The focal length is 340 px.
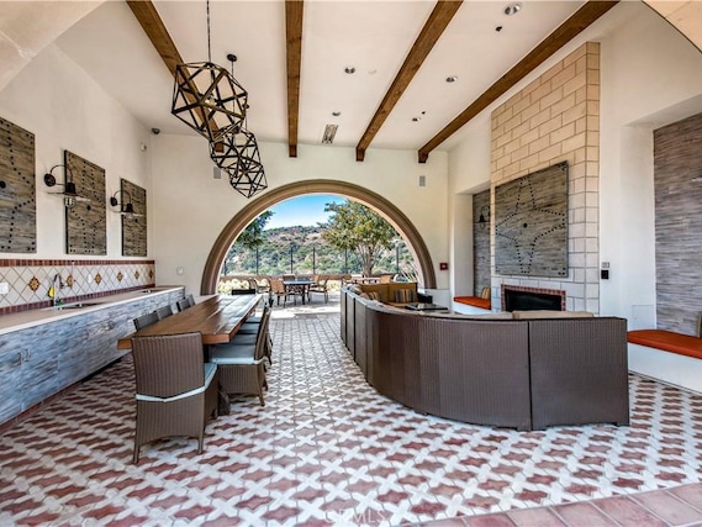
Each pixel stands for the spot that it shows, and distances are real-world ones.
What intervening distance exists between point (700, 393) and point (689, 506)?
2.16 m

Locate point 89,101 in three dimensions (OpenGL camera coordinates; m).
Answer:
(-3.68, 2.27, -4.69)

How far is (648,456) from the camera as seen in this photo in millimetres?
2380

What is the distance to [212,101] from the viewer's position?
8.94 feet

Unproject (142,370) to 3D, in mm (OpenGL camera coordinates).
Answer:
(-1422, -731, -2279)

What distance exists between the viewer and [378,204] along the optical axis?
8070 millimetres

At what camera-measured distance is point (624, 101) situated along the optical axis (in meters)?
4.08

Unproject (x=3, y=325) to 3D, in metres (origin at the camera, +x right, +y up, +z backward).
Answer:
(-2.80, -0.50, -2.66)

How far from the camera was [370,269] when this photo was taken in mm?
12150

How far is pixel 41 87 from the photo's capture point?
12.2 ft

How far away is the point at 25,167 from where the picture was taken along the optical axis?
11.4 feet

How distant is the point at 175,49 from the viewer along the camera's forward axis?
404cm

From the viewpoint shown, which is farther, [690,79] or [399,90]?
[399,90]

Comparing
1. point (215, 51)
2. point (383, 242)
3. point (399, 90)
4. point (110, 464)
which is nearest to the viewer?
point (110, 464)

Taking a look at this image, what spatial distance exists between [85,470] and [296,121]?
5650mm

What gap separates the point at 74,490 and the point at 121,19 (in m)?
4.38

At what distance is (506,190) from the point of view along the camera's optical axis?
19.4 feet

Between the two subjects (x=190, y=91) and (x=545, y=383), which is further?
(x=545, y=383)

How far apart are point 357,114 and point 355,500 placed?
5845 millimetres

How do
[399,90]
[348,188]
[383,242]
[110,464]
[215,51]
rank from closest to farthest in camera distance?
[110,464]
[215,51]
[399,90]
[348,188]
[383,242]

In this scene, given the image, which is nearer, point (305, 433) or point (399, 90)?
point (305, 433)

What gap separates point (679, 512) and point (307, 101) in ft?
19.9

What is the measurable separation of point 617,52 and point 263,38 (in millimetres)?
4231
